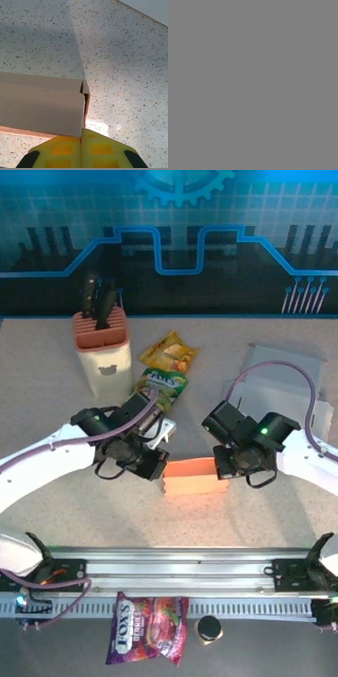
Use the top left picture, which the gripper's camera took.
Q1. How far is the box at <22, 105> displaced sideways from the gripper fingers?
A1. left 3.8cm

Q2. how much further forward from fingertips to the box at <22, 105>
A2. 0.6cm

